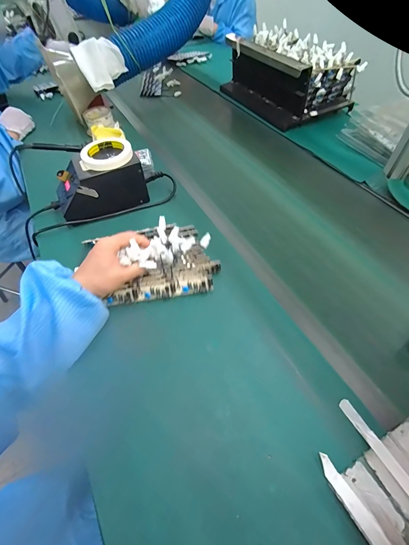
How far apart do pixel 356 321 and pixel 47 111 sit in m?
1.183

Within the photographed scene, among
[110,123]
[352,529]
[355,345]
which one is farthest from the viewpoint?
[110,123]

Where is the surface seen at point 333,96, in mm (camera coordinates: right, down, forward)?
(428, -581, 888)

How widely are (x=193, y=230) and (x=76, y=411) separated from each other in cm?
34.8

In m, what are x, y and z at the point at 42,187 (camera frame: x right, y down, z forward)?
(-0.532, -0.277, 0.880)

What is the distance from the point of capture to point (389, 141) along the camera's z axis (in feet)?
2.307

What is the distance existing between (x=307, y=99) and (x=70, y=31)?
1053mm

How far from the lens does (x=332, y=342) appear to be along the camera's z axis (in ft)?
1.361

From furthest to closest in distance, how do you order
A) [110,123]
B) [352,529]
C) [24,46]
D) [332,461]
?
[24,46]
[110,123]
[332,461]
[352,529]

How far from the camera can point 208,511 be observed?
0.314 metres

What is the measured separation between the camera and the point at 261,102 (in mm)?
959

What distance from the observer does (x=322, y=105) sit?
90.3cm

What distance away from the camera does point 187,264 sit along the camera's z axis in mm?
479

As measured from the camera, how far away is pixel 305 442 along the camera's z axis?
328 mm

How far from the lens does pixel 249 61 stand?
0.940 meters

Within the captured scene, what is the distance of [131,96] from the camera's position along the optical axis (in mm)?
1042

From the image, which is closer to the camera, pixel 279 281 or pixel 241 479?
pixel 241 479

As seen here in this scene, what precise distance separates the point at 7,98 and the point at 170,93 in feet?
2.181

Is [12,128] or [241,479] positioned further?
[12,128]

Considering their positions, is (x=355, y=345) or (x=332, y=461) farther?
(x=355, y=345)

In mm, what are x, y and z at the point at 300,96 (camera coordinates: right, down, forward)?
(284, -519, 792)

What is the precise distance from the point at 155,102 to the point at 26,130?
0.468m

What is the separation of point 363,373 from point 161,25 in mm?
1117
